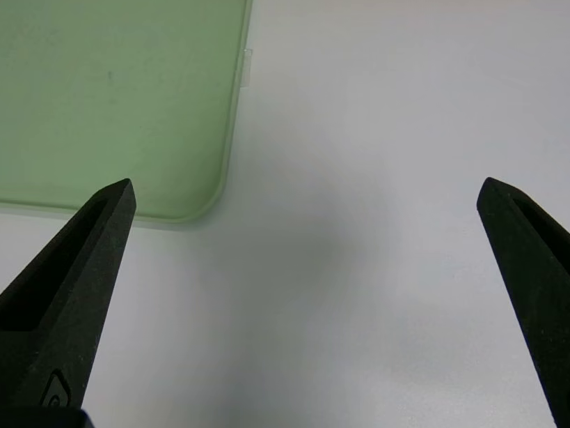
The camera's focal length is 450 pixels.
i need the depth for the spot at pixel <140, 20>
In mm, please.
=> about 354 mm
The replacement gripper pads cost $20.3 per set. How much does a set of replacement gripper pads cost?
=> A set of replacement gripper pads costs $20.3.
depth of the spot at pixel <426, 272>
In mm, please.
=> about 286 mm
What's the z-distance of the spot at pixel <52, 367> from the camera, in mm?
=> about 72 mm
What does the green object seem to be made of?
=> It seems to be made of plastic.
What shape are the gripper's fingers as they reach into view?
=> They are wedge-shaped, narrowing towards rounded tips.
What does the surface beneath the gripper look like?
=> It is a plain, smooth, whitish surface.
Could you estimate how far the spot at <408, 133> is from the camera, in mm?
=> about 307 mm
